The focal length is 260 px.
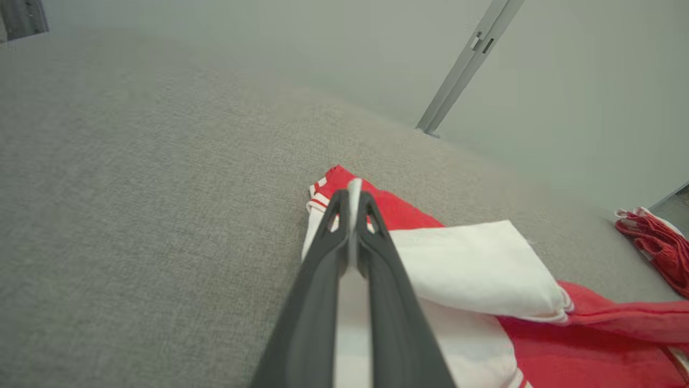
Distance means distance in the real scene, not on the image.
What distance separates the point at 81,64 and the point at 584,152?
3.600 feet

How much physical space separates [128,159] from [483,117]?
0.757 m

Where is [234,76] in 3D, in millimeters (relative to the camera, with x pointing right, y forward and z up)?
(-124, 296, 123)

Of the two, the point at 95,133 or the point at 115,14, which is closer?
the point at 95,133

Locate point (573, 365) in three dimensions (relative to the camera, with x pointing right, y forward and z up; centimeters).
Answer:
(15.8, 17.1, -12.5)

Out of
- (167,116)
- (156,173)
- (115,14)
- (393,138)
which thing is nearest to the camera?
(156,173)

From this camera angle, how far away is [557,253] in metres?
0.266

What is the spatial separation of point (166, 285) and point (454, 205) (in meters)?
0.238

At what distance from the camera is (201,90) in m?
0.250

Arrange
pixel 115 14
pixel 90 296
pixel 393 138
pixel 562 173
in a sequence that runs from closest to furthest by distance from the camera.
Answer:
pixel 90 296 < pixel 393 138 < pixel 115 14 < pixel 562 173

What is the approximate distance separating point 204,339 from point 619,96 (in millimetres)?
992

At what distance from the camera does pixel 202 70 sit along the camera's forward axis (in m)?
0.282

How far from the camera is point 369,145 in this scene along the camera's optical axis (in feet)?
0.933

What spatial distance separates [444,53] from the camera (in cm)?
59.4

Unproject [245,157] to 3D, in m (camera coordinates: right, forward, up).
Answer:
(-0.077, 0.205, 0.022)

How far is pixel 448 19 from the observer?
1.808ft

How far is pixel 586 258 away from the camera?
0.281 m

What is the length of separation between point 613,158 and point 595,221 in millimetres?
613

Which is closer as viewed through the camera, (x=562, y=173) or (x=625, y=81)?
(x=625, y=81)

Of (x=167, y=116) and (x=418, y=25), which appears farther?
(x=418, y=25)

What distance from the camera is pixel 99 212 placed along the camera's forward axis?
139mm

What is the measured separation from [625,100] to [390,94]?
2.056 feet

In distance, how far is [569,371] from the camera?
0.167m
